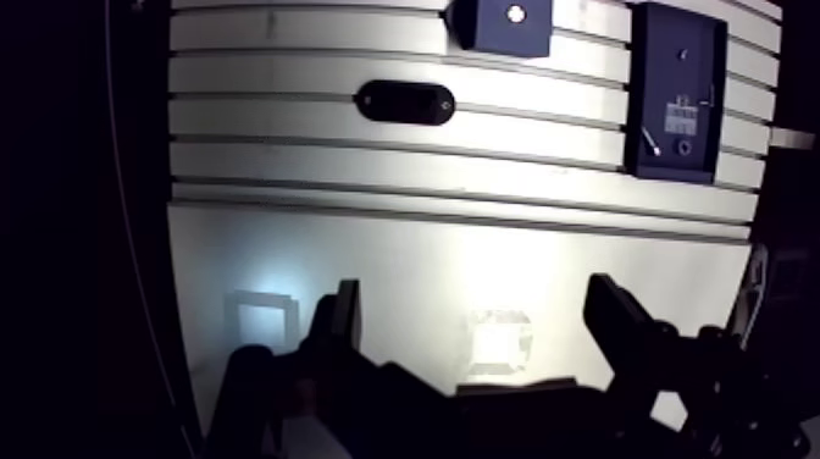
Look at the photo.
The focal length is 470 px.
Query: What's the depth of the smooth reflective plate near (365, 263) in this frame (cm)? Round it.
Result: 54 cm
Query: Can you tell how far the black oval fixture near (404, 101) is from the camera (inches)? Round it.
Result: 19 in
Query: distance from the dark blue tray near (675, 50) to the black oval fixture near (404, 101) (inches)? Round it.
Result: 13 in
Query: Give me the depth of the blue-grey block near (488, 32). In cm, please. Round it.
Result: 40 cm
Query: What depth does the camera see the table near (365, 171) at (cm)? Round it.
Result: 52 cm
